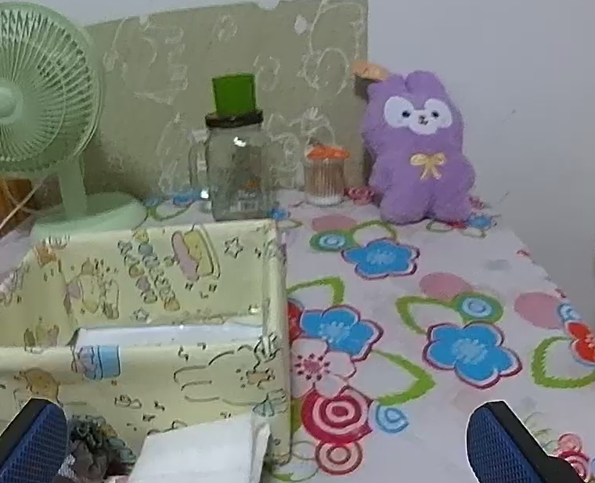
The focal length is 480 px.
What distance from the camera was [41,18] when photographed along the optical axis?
421 millimetres

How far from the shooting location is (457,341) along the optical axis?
14.53 inches

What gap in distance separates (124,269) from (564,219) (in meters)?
0.712

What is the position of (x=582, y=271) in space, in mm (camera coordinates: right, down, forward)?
(531, 48, 783)

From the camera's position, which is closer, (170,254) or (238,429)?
(238,429)

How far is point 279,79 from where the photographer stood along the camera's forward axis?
2.165 ft

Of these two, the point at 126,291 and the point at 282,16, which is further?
the point at 282,16

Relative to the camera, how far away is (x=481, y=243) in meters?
0.527

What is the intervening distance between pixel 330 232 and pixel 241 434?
365mm

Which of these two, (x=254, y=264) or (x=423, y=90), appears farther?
(x=423, y=90)

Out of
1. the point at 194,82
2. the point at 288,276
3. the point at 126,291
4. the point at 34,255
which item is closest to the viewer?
the point at 34,255

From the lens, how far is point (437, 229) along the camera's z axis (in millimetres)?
567

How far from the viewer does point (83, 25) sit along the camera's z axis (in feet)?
2.018

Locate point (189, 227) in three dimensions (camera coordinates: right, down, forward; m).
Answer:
(-0.082, -0.011, 0.358)

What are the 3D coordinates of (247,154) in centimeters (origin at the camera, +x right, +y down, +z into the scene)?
(-5.8, -10.3, 56.6)

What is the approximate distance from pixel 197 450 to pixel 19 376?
0.108 metres

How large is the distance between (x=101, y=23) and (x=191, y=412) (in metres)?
0.604

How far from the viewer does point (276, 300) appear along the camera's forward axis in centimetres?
25.9

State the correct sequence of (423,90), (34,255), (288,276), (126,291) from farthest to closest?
(423,90) > (288,276) > (126,291) > (34,255)

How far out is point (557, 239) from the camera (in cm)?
75.7

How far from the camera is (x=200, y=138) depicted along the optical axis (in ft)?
2.284

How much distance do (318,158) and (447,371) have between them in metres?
0.346

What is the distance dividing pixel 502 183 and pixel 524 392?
0.484m
